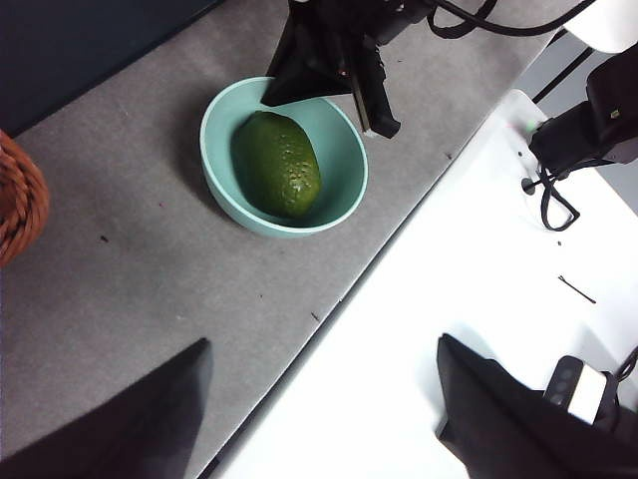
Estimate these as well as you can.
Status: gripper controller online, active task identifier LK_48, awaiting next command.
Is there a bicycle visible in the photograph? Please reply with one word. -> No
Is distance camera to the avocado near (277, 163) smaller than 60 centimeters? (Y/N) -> Y
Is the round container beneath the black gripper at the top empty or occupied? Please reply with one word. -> Occupied
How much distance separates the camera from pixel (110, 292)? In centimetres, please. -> 29.6 centimeters
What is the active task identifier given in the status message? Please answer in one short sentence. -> The active task identifier is LK_48.
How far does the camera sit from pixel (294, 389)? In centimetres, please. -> 33.0 centimeters
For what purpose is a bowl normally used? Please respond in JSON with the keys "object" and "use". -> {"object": "bowl", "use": "holding food or other small items"}
